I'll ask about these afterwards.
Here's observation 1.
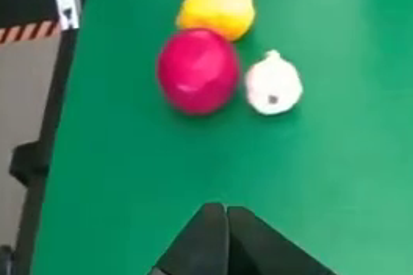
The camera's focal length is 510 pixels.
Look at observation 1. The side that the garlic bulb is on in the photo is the right.
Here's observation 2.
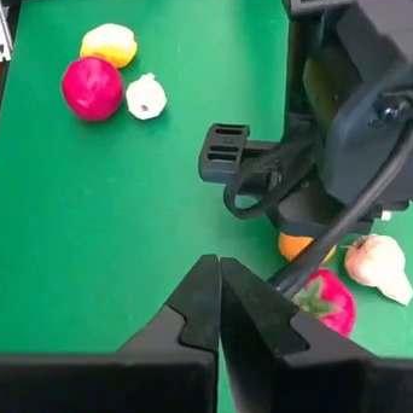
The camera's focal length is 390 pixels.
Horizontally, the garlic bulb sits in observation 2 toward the right.
